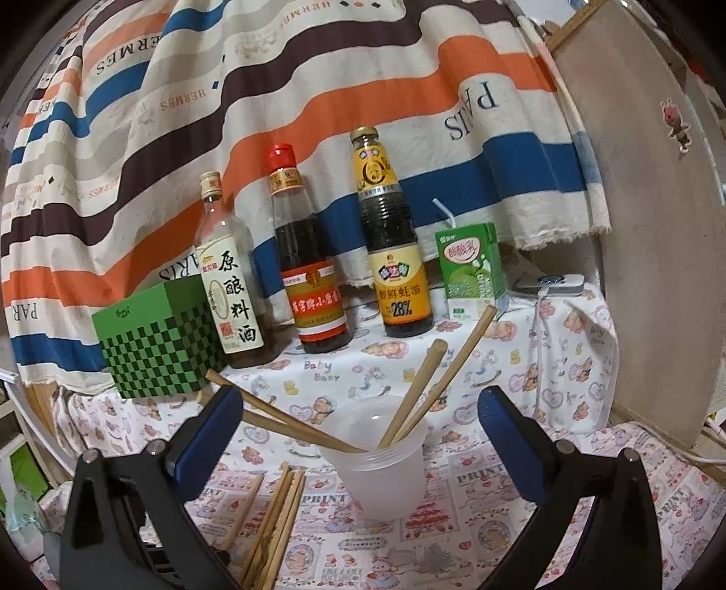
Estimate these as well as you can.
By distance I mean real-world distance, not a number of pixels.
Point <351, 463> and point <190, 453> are 15.5 centimetres apart.
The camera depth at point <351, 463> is 19.1 centimetres.
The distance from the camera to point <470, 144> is 28.6 centimetres.
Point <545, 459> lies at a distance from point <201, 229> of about 37.4 centimetres.
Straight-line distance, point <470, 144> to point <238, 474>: 53.7 centimetres.
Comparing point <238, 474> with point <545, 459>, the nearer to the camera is point <545, 459>.
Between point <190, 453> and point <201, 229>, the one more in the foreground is point <190, 453>.
